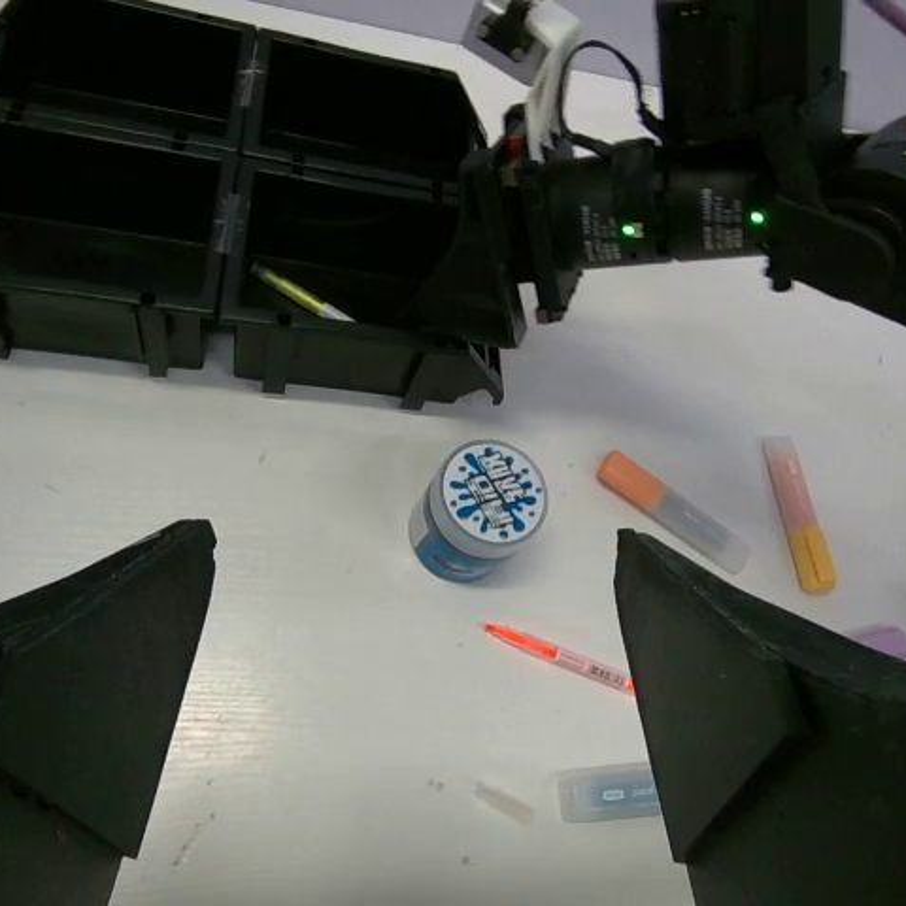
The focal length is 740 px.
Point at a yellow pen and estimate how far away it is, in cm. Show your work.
Location: (806, 538)
Opposite edges: (779, 438), (822, 593)
Size in pixels = sqrt((822 - 779)^2 + (593 - 438)^2) = 161 px
Physical size ≈ 11.9 cm
Distance from the camera = focal length * physical size / size in pixels = 740 * 11.9 / 161 = 54.7 cm
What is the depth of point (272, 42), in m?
0.497
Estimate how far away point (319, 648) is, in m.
0.414
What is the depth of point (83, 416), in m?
0.434
